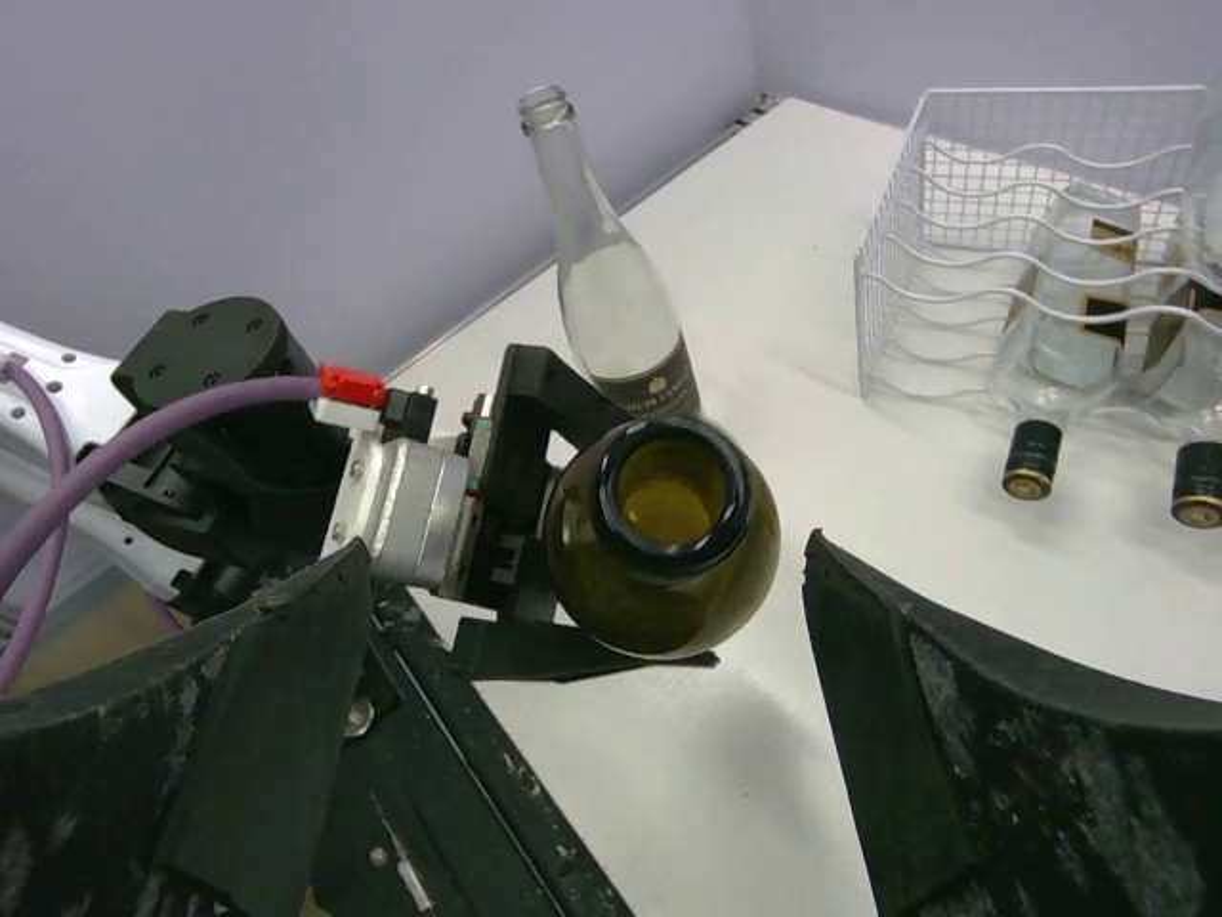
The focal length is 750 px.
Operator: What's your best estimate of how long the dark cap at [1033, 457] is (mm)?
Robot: 54 mm
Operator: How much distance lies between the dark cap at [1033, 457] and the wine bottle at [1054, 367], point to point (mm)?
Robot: 98 mm
